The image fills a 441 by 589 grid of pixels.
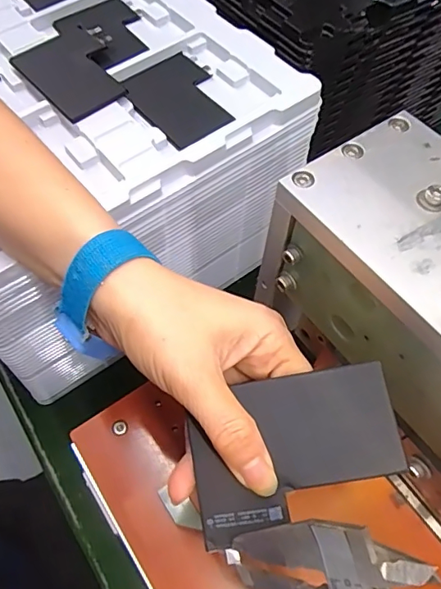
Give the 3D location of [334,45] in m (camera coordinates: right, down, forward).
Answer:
(0.086, -0.191, 0.382)

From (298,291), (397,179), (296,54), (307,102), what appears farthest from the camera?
(296,54)

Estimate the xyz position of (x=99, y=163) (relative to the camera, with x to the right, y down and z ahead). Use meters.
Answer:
(-0.080, -0.086, 0.315)

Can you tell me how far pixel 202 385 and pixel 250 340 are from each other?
0.112 ft

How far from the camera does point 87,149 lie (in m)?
0.313

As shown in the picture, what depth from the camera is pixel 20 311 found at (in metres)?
0.296

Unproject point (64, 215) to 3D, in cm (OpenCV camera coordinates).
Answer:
(-7.5, -3.8, 22.8)

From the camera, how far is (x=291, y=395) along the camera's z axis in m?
0.219

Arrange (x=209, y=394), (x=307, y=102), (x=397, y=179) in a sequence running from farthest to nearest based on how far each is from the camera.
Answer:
1. (x=307, y=102)
2. (x=397, y=179)
3. (x=209, y=394)

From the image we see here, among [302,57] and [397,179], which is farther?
[302,57]

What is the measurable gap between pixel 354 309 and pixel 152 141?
0.172 m

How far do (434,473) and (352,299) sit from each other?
4.12 inches

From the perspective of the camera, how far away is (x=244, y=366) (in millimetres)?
227

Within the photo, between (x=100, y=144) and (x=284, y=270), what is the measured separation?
15.0cm

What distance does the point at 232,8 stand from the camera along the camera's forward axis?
1.345 ft

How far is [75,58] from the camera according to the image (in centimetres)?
34.3

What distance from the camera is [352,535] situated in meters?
0.156

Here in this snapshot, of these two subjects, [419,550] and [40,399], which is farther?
[40,399]

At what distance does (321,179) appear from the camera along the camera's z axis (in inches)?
8.70

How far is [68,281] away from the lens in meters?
0.223

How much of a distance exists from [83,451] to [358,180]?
0.216 metres

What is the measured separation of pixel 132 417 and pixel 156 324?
118 mm

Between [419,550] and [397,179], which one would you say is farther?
[419,550]
